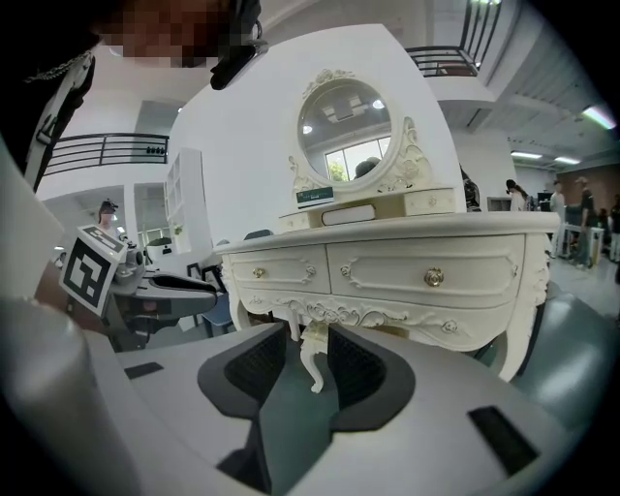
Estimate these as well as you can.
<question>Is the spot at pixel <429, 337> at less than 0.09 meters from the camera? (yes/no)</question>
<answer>no</answer>
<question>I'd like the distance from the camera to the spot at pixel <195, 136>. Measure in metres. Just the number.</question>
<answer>1.19</answer>
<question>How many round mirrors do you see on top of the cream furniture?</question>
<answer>One</answer>
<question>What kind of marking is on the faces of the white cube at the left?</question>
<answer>Black, blocky square patterns</answer>
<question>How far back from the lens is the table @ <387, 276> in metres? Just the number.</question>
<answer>0.24</answer>
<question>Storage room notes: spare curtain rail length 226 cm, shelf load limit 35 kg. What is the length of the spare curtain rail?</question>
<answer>The spare curtain rail is 226 cm long.</answer>
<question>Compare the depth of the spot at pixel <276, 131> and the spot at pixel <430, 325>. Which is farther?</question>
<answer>spot at pixel <276, 131></answer>
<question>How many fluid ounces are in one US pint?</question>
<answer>There are 16 US fluid ounces in one US pint.</answer>
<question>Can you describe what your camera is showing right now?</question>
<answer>A cream vanity with drawers and a mirror stands in front of black-tipped gripper jaws in a large white room, with a few people and other equipment in the background.</answer>
